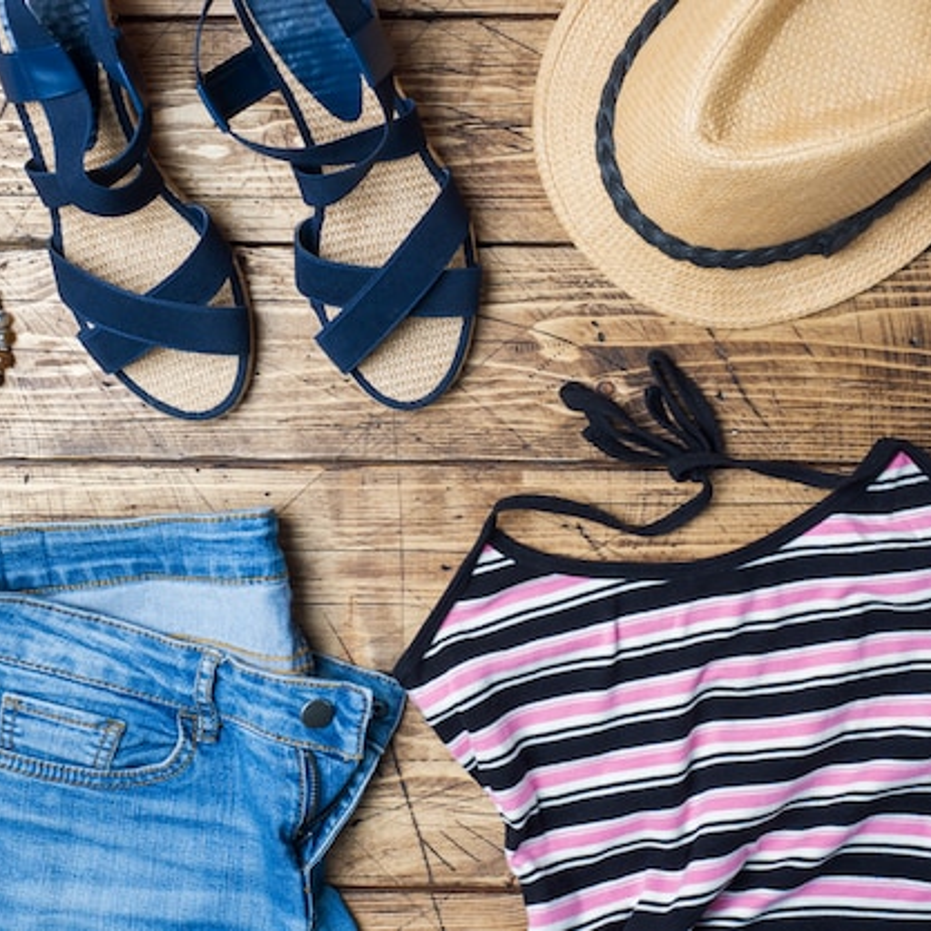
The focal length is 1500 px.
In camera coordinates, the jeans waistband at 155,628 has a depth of 0.821 metres.
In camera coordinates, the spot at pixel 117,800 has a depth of 0.819 metres.
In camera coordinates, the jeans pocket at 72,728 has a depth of 0.808 metres.
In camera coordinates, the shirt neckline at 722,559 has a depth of 0.823 metres.
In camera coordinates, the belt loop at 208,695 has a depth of 0.807 metres.
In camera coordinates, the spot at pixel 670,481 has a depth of 0.850 metres.
